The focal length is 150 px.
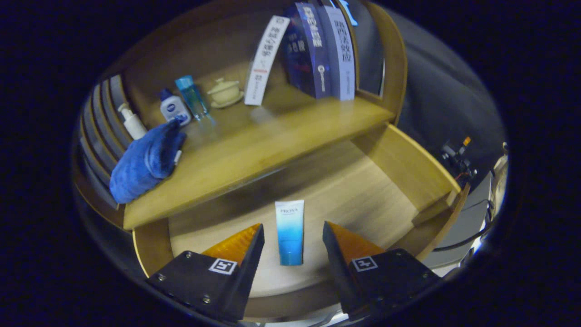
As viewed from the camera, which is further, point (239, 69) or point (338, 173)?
point (239, 69)

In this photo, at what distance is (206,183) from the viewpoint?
0.147 meters

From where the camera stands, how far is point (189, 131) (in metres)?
0.264

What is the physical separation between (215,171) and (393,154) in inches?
10.63

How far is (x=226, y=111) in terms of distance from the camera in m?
0.290

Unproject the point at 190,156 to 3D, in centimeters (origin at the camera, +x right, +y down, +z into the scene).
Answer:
(-16.2, -2.3, 19.1)

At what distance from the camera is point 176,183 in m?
0.155

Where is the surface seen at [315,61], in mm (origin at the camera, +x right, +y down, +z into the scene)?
(37, -212, 188)

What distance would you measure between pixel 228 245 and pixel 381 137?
28.0 centimetres

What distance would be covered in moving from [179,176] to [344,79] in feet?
1.040

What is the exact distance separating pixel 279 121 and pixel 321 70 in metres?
0.139

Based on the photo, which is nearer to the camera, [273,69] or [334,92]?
[334,92]

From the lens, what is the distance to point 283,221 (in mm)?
216

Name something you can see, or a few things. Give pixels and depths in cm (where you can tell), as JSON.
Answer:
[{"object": "folded blue towel", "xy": [147, 161]}, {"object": "white pump bottle", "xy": [131, 121]}, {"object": "blue cap", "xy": [165, 94]}, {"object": "wooden drawer", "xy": [399, 168], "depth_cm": 20.9}, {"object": "saucer", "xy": [228, 103], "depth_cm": 29.0}, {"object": "clear blue bottle", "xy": [192, 96]}]

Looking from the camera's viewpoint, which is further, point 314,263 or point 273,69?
point 273,69

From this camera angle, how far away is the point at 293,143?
0.172 metres

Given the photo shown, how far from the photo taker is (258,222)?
23.5 centimetres

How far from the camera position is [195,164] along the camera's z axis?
6.88 inches
